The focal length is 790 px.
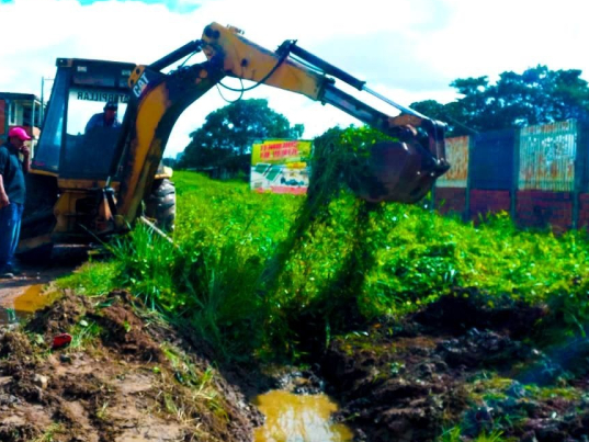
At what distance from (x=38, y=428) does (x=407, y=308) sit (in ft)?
14.8

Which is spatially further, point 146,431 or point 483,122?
point 483,122

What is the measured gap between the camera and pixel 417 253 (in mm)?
9574

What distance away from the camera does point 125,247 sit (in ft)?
27.1

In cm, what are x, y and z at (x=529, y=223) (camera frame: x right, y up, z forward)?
(425, -3, 1468)

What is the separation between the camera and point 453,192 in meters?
18.8

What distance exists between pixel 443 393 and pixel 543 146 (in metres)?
9.70

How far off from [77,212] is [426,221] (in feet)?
21.3

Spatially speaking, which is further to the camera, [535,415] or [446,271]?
[446,271]

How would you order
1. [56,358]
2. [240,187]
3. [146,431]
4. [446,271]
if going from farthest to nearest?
[240,187], [446,271], [56,358], [146,431]

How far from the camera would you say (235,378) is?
21.1 feet

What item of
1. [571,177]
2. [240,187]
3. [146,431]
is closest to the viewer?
[146,431]

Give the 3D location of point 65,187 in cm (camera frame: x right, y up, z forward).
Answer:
(-279, 41, 947)

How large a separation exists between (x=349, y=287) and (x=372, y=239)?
1.69 feet

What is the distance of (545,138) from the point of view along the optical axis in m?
14.2

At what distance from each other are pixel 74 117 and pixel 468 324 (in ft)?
17.9

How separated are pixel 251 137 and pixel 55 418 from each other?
53.8 meters

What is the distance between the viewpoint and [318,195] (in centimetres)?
749

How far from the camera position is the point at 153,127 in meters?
8.71

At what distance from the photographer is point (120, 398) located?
466cm

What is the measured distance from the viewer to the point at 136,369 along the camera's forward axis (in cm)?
531

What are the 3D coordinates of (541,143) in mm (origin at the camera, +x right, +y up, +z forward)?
(4380, 1394, 14329)

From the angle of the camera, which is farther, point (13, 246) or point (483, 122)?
point (483, 122)
